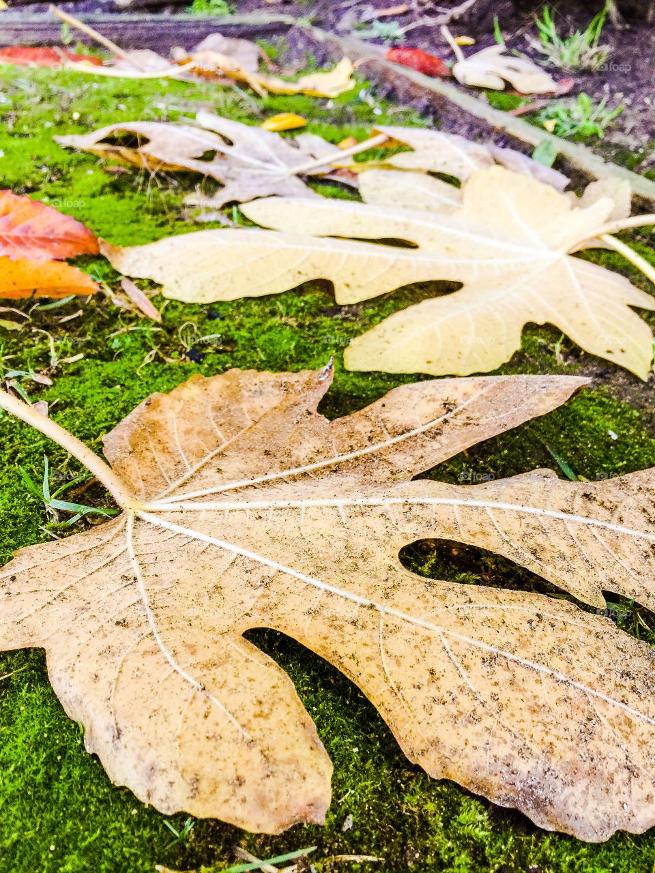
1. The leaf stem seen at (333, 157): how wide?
0.5 centimeters.
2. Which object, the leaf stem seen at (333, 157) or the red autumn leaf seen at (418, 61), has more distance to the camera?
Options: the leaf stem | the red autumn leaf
the red autumn leaf
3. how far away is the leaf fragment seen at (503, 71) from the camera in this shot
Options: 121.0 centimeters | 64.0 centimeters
64.0 centimeters
